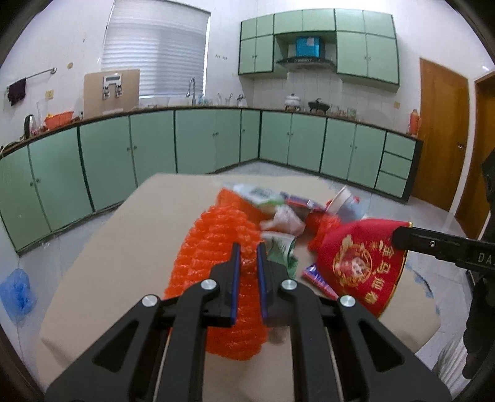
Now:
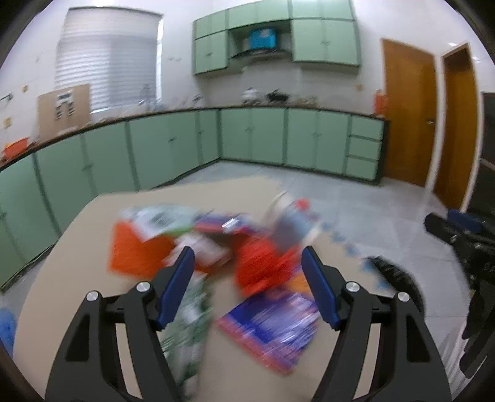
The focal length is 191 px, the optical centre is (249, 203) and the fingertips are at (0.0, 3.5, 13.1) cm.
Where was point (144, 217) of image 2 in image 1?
[242, 189]
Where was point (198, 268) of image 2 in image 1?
[288, 232]
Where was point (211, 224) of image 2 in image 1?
[298, 201]
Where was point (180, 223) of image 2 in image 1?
[276, 197]
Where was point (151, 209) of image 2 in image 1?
[245, 185]
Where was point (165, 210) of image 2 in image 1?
[259, 186]
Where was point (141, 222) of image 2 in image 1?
[244, 192]
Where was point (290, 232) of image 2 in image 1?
[350, 216]
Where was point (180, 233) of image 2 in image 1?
[276, 204]
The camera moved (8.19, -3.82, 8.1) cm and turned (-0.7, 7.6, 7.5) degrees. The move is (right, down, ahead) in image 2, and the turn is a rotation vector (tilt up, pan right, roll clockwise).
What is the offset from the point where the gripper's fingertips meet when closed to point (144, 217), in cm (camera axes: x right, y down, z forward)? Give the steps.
Same point in image 1: (242, 189)
Lens distortion: too large to triangulate
Depth ≈ 19.6 cm
Right of the camera ≈ -12.1 cm
Down from the camera ≈ 1.6 cm
Offset = (right, down, depth) - fingertips = (-12.1, 1.6, 19.6) - (0.0, 3.5, 13.1) = (-12.1, -1.9, 6.5) cm
Between the fingers? no
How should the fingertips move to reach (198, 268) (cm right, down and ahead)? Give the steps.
Same point in image 1: (288, 232)
Lens distortion: too large to triangulate
Depth ≈ 20.6 cm
Right of the camera ≈ -5.9 cm
Down from the camera ≈ 7.6 cm
Offset = (right, down, depth) - fingertips = (-5.9, 7.6, 20.6) - (0.0, 3.5, 13.1) = (-5.9, 4.1, 7.5) cm
Between the fingers? no
